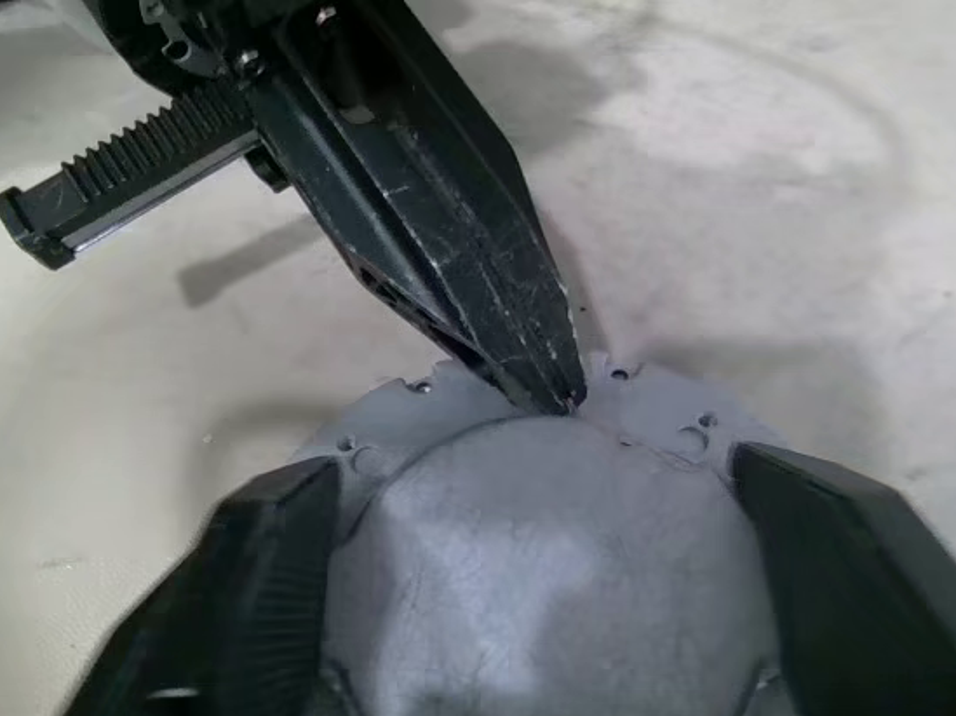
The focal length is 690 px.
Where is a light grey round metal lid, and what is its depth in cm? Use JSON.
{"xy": [552, 634], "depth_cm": 8.8}
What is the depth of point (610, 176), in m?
0.188
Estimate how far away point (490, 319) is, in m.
0.106
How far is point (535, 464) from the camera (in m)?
0.100
